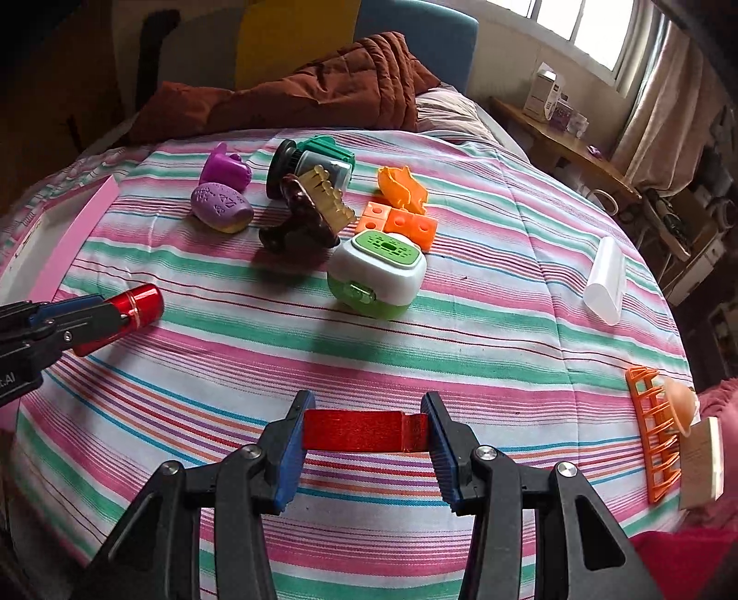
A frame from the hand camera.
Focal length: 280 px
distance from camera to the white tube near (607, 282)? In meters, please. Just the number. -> 0.210
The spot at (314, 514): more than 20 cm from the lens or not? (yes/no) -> no
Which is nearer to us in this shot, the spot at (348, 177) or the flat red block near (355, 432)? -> flat red block near (355, 432)
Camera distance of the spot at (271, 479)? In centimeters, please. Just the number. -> 6.7
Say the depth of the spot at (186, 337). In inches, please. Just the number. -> 5.9
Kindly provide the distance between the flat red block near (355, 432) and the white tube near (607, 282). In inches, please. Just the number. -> 11.2
